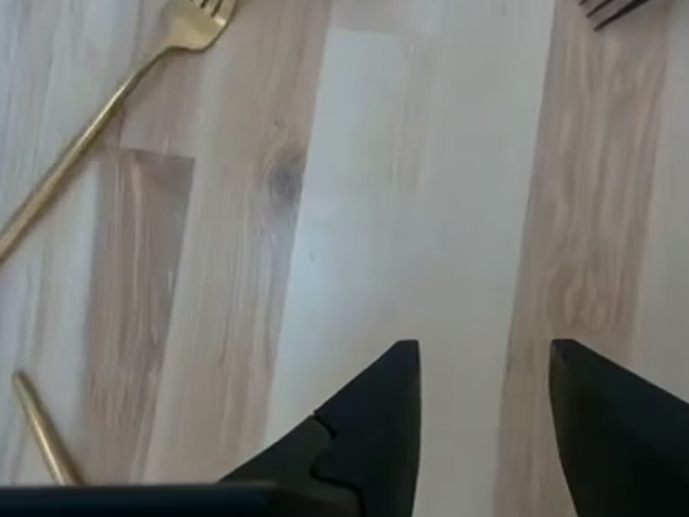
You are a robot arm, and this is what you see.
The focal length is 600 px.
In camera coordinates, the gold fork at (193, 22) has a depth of 24.7 centimeters.
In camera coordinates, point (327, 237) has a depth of 23.3 centimeters.
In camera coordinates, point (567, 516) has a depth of 21.1 centimeters.
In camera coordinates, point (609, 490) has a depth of 7.6 centimeters.
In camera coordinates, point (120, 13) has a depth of 25.3 centimeters.
